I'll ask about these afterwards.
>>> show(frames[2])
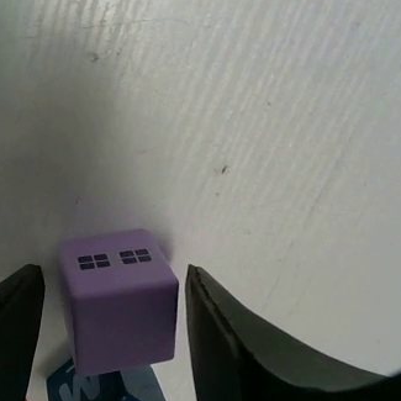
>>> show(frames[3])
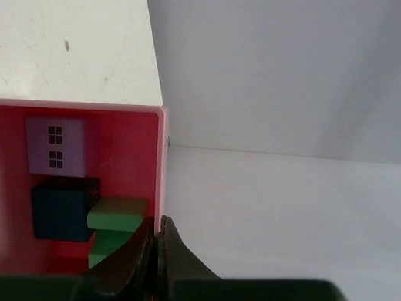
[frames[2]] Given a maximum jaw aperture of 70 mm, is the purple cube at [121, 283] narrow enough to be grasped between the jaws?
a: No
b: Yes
b
